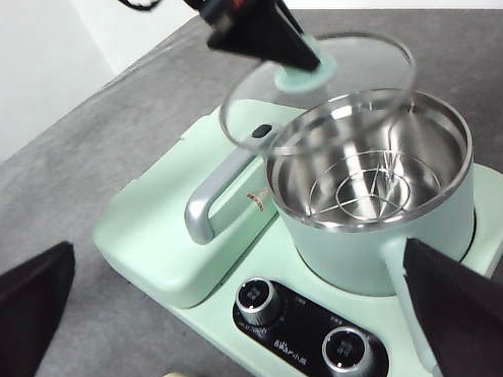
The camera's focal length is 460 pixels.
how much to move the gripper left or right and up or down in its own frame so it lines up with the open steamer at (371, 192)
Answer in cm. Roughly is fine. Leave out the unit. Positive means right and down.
+11, +10
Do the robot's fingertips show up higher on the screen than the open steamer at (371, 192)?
no
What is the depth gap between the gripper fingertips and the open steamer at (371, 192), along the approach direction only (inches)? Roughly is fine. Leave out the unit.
9
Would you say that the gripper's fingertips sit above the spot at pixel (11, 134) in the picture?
no
